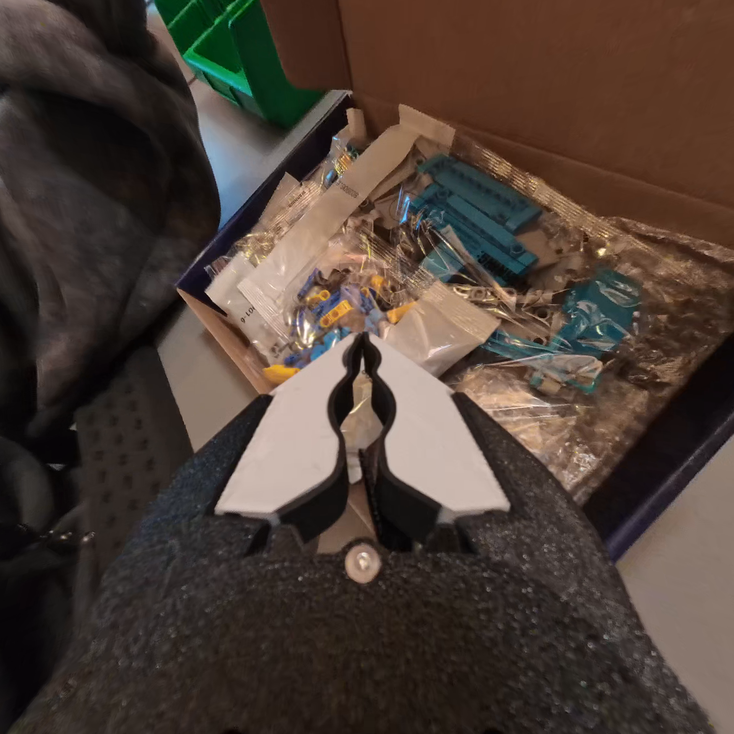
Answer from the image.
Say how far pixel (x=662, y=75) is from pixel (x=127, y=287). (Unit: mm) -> 391 millimetres
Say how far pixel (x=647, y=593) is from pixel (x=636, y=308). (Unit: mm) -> 140 millimetres
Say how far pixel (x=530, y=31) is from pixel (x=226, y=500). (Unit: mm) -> 230 millimetres
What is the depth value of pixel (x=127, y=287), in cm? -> 29.4 centimetres
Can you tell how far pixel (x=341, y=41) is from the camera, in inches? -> 8.5 inches
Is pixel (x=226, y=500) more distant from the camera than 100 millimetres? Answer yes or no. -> no
